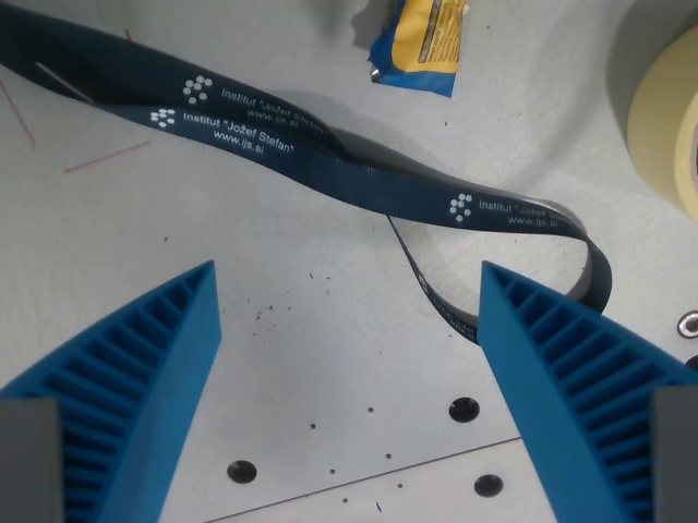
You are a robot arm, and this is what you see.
[request] Estimate the distance between the camera and the grey table @ (327, 360). Use centimetres.
[reply] I'd estimate 37.7 cm.
[request] Depth reading at the dark blue lanyard @ (359, 168), in centimetres?
[reply] Around 31.4 cm.
[request] Depth of the surface at (326, 170) from the viewer, in centimetres?
[reply] It's roughly 31.6 cm from the lens.
[request] Which is the closer of the two, the surface at (40, 37) or the surface at (358, 279)?
[reply] The surface at (40, 37), it seems.
